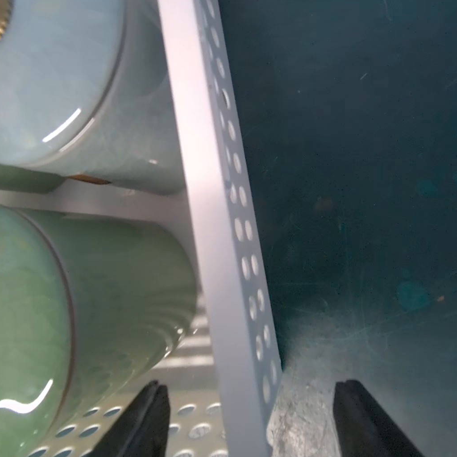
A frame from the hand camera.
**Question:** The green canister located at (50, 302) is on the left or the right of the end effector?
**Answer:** Looks like left.

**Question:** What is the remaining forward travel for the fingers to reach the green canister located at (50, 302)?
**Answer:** It's 15 millimeters.

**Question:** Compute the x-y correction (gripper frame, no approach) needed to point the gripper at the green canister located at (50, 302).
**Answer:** You'd move 68 millimeters left and 27 millimeters up.

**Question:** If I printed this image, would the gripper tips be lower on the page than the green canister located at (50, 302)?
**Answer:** Yes.

